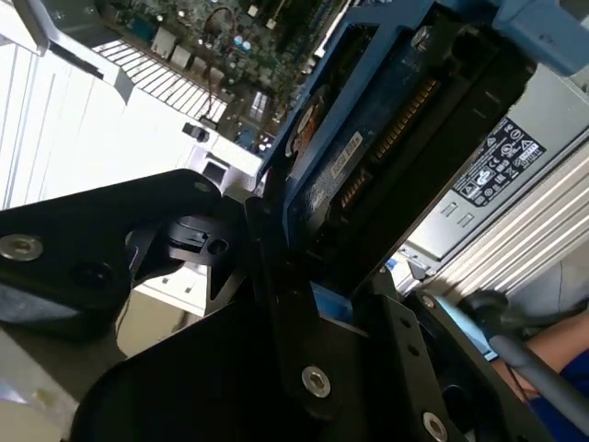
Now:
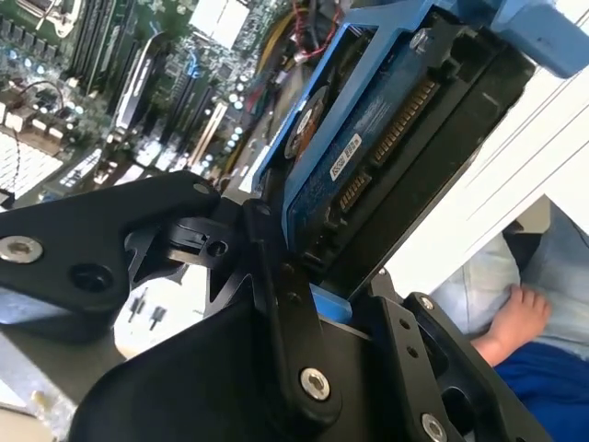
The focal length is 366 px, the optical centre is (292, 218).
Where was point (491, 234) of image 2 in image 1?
out of view
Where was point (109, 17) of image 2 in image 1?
out of view
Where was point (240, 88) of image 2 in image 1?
hidden
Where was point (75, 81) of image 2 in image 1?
[255, 9]
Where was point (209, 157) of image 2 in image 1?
hidden
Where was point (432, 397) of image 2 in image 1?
on the gripper
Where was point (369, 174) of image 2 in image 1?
moved
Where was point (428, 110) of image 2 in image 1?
moved
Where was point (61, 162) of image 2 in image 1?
[225, 103]
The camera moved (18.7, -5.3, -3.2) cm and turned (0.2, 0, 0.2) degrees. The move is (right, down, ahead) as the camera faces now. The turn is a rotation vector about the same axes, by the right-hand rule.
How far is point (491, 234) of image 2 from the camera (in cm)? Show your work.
In image 1: out of view, so can't triangulate
Depth by eye ~ 51.4 cm
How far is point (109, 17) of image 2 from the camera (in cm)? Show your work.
In image 1: out of view, so can't triangulate
Depth by eye ~ 34.9 cm
